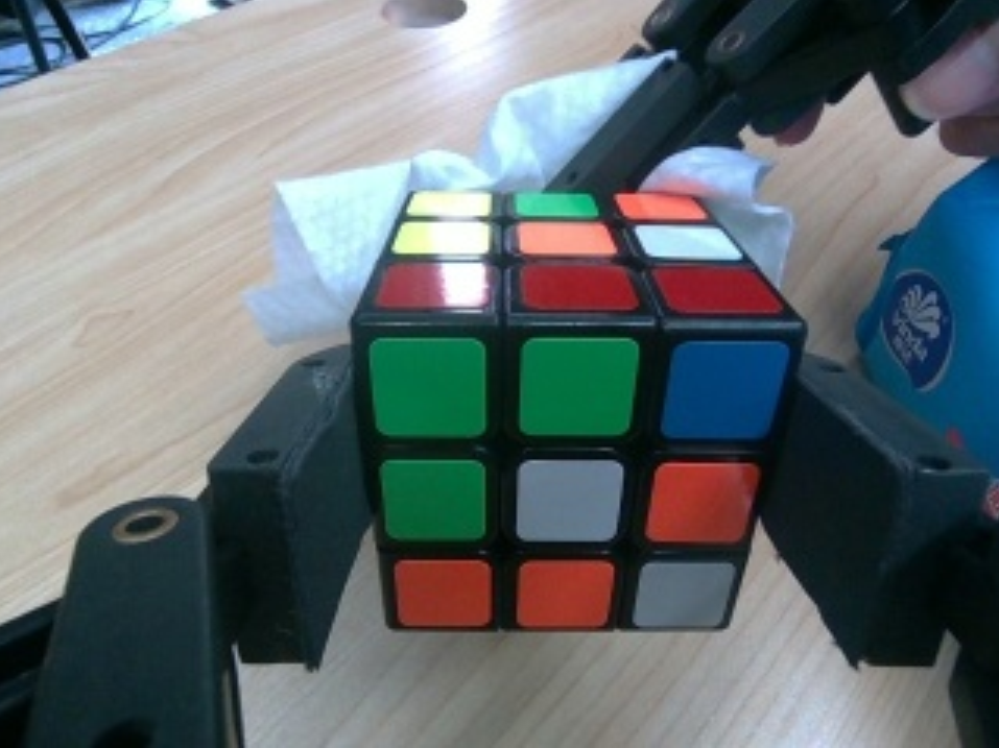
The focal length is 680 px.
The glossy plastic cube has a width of 5 centimetres.
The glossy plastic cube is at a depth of 8 centimetres.
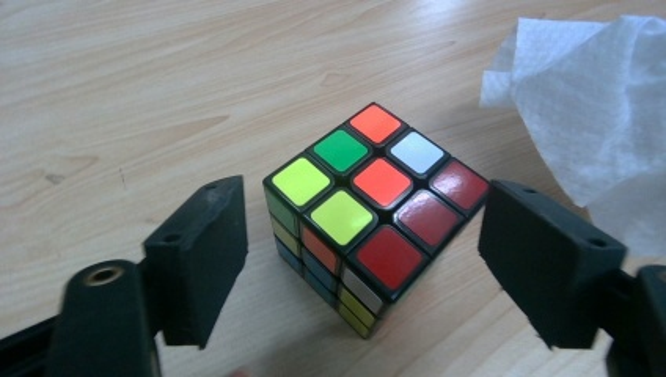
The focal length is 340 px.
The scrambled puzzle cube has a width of 5 centimetres.
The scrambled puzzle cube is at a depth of 10 centimetres.
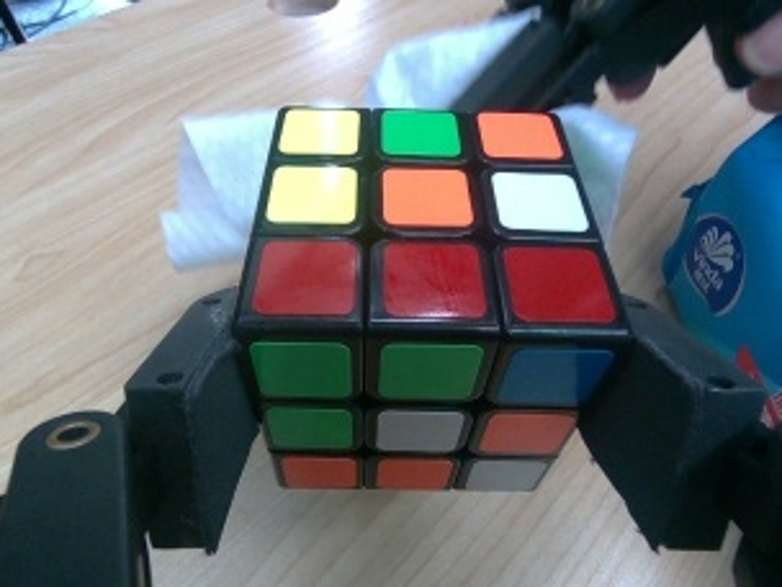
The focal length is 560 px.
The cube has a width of 5 centimetres.
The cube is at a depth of 7 centimetres.
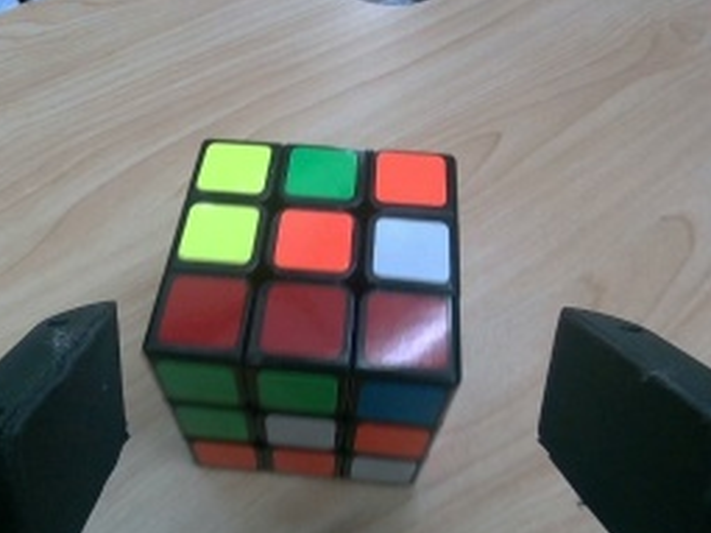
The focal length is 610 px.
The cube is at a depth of 11 centimetres.
